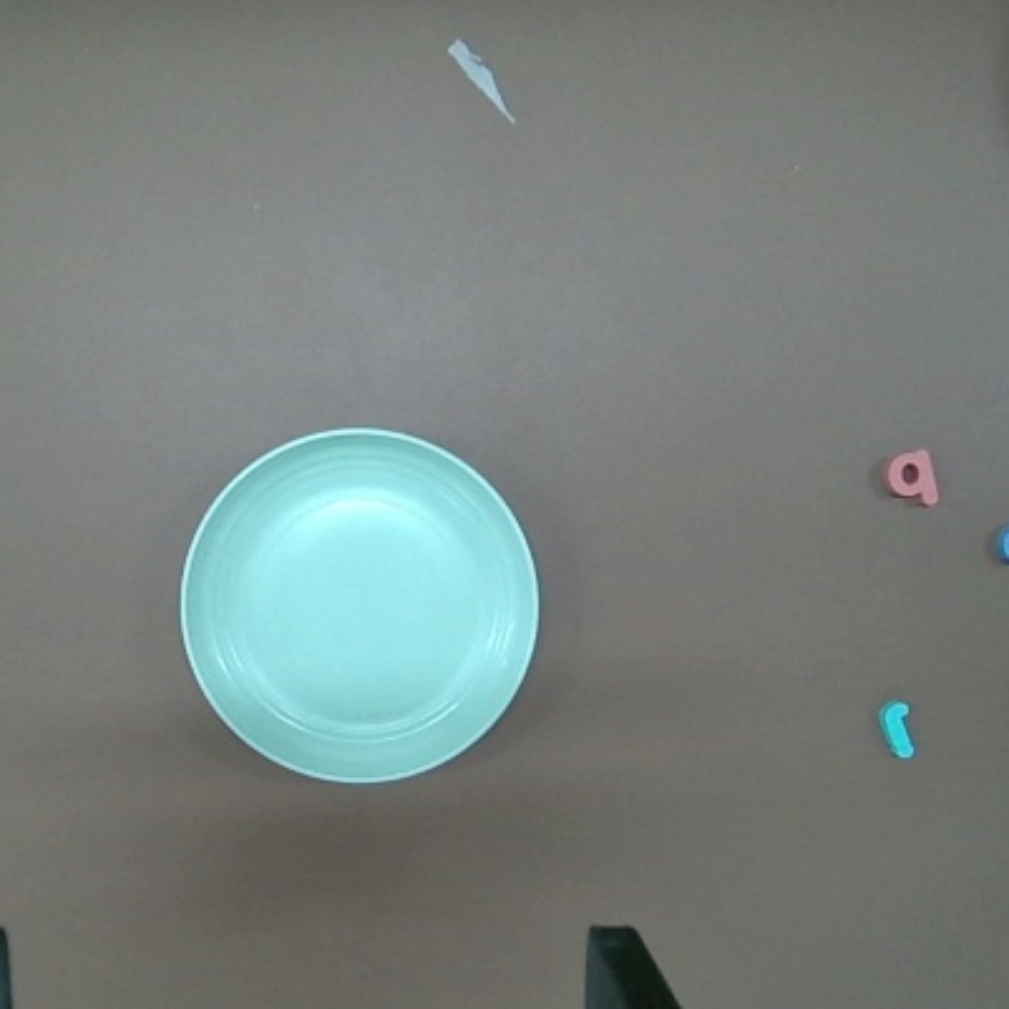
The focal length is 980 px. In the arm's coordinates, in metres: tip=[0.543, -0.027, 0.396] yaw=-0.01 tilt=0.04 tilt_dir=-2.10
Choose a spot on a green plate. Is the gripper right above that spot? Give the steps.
Green plate: at (358, 582)
Where the gripper would land: (359, 603)
Offset right in the image ≈ 0.000 m
Offset up in the image ≈ 0.012 m
Image right, in the arm's axes = (cos(yaw), sin(yaw)) = (cos(-0.01), sin(-0.01)) = (1.000, -0.010)
Image up, in the arm's axes = (-sin(yaw), cos(yaw)) = (0.010, 1.000)
Move = offset right × image right + offset up × image up = 0.000 × (1.000, -0.010) + 0.012 × (0.010, 1.000) = (0.000, 0.012) m
Target = tip + move = (0.543, -0.027) + (0.000, 0.012) = (0.543, -0.015) m
Distance to move = √(0.000² + 0.012²) = 0.012 m
Lined up (within 0.02 m)? 0.012 < 0.02, so yes
